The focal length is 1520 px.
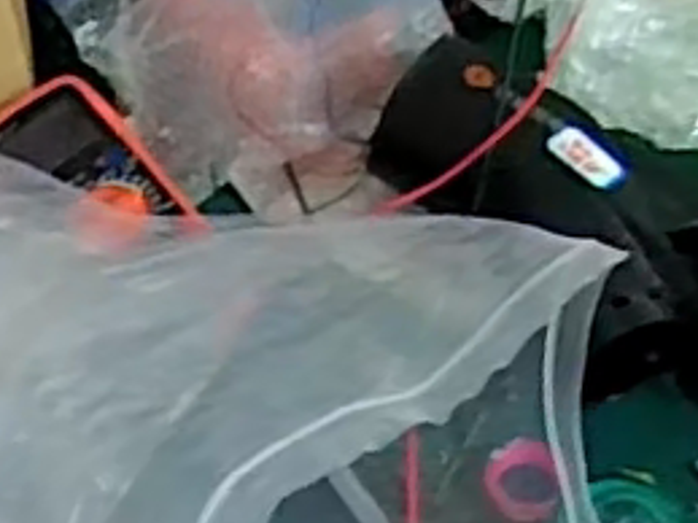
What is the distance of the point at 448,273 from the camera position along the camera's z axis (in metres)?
0.56

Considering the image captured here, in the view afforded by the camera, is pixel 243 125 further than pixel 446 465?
Yes

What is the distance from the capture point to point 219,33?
2.616 feet

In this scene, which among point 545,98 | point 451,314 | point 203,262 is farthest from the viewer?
point 545,98

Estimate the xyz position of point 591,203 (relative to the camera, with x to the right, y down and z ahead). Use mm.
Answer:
(119, -28, 744)

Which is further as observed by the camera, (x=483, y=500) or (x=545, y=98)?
(x=545, y=98)

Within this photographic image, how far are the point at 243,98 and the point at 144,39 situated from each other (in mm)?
68

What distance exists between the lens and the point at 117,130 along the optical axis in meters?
0.78

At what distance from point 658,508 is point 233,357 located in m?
0.22

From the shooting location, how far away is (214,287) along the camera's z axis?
595mm

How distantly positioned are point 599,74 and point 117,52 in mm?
258

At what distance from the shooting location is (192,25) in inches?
31.57

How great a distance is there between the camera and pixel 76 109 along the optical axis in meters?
0.79

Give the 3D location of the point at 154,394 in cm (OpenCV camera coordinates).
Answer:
(-7.3, 5.0, 57.2)

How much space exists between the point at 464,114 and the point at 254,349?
9.84 inches

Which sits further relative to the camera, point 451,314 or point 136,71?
point 136,71

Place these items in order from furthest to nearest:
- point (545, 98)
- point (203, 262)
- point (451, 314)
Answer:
point (545, 98)
point (203, 262)
point (451, 314)

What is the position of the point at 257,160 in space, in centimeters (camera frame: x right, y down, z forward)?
(-4.8, -5.3, 80.4)

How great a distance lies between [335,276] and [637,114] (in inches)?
11.10

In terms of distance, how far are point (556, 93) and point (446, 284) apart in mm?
267

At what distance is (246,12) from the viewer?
0.80 m

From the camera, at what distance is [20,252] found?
2.030 feet

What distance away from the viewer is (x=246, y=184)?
80.8cm
